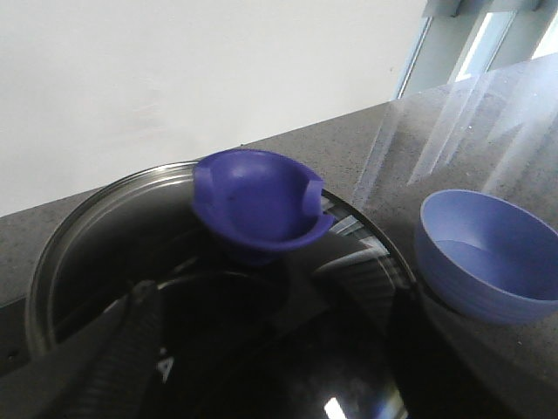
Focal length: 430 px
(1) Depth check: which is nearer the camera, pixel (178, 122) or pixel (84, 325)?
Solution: pixel (84, 325)
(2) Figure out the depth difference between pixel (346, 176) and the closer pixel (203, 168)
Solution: 382 mm
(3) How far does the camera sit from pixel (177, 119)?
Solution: 457 mm
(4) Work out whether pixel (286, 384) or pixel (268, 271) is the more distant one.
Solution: pixel (268, 271)
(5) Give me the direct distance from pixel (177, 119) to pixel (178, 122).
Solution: 4 mm
